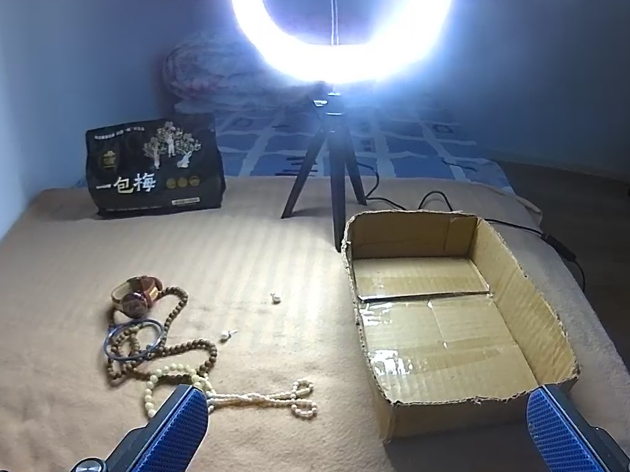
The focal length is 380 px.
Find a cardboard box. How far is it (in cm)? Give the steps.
Location: (459, 335)
Endpoints: (359, 332), (542, 296)
Size in the image = √((542 − 359)² + (332 − 296)²) = 187 px
Actual size ≈ 18.4 cm
Distance = focal length × actual size / size in the image = 380 × 18.4 / 187 = 37.4 cm
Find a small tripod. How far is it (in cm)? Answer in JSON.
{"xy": [332, 132], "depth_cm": 45.8}
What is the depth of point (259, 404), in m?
0.302
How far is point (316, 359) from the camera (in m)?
0.346
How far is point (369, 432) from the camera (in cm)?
29.0
